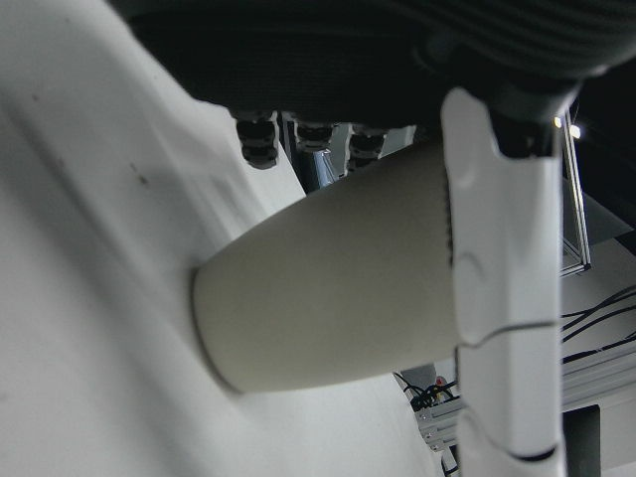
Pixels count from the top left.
[request] Which lies at the greater depth: the spot at (x=275, y=382) or the cup at (x=328, y=289)? If it isn't there, say "not visible".
[reply] the spot at (x=275, y=382)
